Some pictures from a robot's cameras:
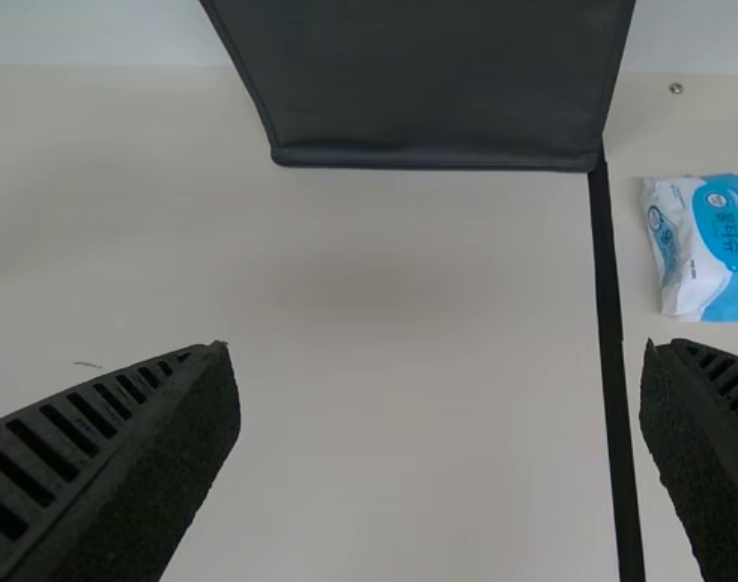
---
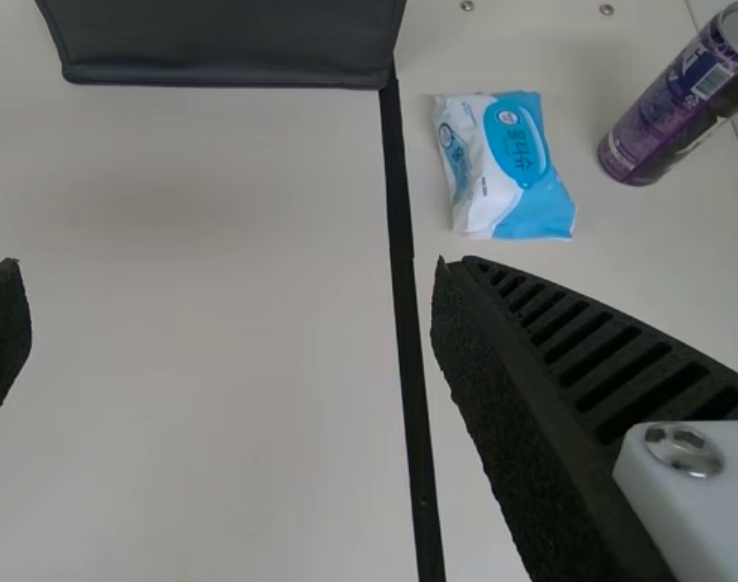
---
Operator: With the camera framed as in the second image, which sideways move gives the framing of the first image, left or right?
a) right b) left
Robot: b)
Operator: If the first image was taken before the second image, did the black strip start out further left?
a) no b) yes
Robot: a)
